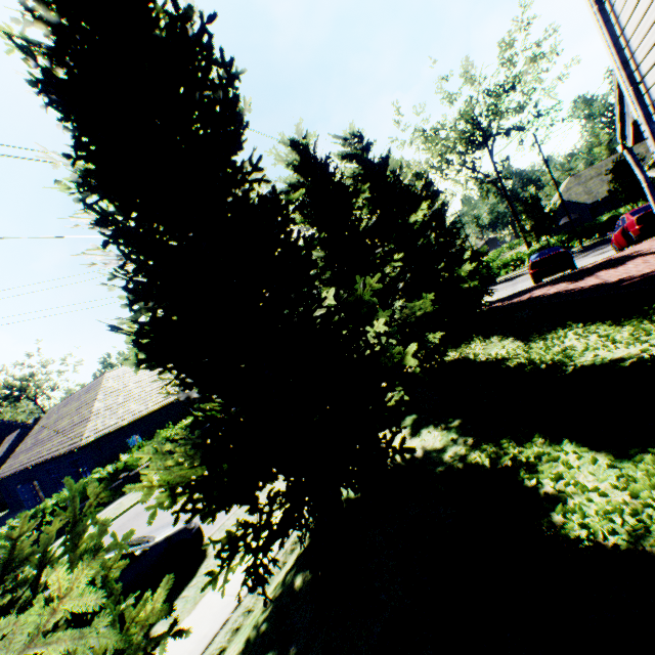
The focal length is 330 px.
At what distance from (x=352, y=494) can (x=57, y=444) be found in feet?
88.2

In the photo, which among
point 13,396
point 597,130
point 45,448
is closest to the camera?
point 45,448

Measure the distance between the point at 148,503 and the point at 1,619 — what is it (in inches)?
597

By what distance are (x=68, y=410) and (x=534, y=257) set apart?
36798mm

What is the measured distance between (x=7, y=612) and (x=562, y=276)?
17872mm

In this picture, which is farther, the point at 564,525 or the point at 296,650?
the point at 296,650

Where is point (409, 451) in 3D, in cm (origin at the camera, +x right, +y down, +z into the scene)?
(108, 163, 429)

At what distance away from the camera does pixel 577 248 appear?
3241cm

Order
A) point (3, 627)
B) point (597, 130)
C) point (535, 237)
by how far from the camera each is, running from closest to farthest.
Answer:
1. point (3, 627)
2. point (535, 237)
3. point (597, 130)

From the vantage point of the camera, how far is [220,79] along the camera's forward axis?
17.5 ft

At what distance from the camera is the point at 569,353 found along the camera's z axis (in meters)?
7.27

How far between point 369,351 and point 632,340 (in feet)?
16.5

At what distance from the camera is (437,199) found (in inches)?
980

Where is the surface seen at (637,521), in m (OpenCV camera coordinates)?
(2.92, 1.83, 3.08)

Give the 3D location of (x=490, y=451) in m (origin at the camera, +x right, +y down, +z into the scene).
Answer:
(2.73, 2.08, 5.47)

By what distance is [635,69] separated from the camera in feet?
14.3

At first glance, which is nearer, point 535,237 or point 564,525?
point 564,525

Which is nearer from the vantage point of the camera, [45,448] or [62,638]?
[62,638]

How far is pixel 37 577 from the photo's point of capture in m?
2.58

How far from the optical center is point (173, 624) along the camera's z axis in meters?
3.27

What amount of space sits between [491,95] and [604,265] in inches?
1286

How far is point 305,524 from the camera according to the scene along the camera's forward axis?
18.1 feet

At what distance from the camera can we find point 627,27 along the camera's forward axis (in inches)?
162
